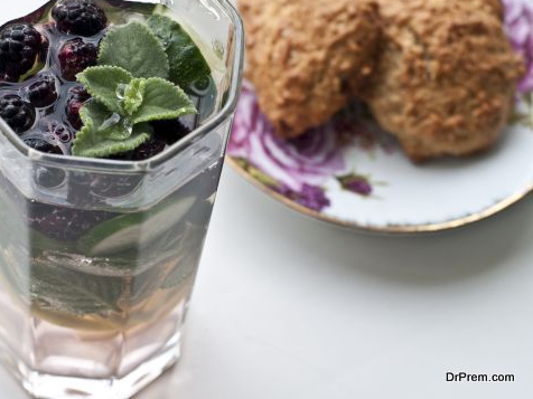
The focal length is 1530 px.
1. For my lab report, what is the width of the mint sprig at (127, 93), in inches? Just the number.
1.4
2. How far apart are the mint sprig at (127, 93) and the blackberry at (16, 50) in real space, point to point, in inches? Just the number.
1.5
